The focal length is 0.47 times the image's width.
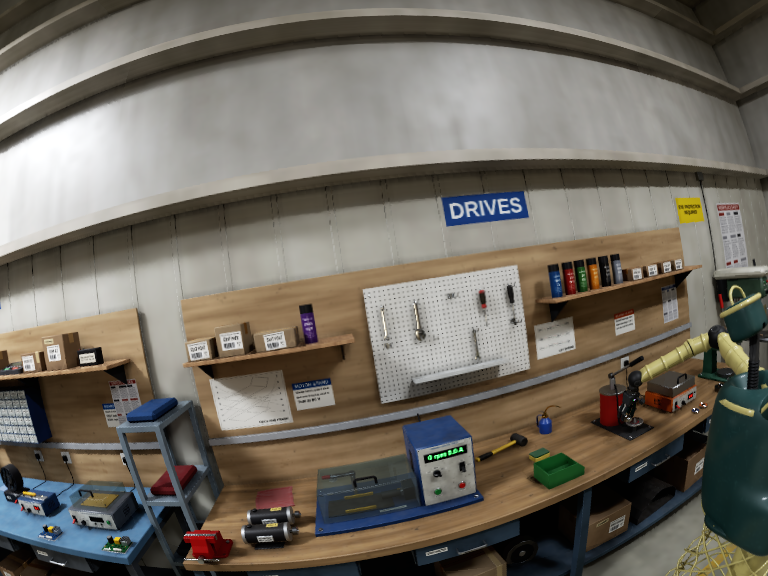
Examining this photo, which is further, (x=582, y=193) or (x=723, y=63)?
(x=723, y=63)

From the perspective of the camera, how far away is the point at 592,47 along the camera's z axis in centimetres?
214.8

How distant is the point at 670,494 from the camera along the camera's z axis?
1.60 meters

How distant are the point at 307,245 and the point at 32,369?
1.89 meters

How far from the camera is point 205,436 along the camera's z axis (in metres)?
1.80

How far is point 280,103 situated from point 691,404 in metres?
3.07

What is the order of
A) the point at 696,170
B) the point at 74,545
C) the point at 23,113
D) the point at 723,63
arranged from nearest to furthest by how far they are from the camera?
the point at 74,545
the point at 23,113
the point at 696,170
the point at 723,63

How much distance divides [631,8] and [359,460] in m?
4.81

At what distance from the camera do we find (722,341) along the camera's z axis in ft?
3.68

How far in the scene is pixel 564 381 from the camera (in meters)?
2.07

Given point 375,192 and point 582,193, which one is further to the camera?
point 582,193

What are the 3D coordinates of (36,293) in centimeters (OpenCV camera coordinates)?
(-231.2, 3.7, 163.8)

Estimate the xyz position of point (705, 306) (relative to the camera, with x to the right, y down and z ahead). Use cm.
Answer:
(285.7, 16.4, 234.5)

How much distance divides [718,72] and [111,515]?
22.706 feet

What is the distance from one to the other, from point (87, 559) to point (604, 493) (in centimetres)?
284.5

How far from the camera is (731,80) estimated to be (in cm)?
257.8

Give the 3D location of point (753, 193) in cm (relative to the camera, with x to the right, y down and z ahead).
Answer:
(434.0, -111.0, 258.5)

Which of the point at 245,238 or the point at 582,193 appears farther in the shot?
the point at 582,193

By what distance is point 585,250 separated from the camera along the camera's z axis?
6.918 feet

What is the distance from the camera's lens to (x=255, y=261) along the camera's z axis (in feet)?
6.12

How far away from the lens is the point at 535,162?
1.97m

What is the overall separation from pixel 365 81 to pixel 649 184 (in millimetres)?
2271

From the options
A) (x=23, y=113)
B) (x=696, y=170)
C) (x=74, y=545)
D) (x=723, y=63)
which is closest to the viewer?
(x=74, y=545)
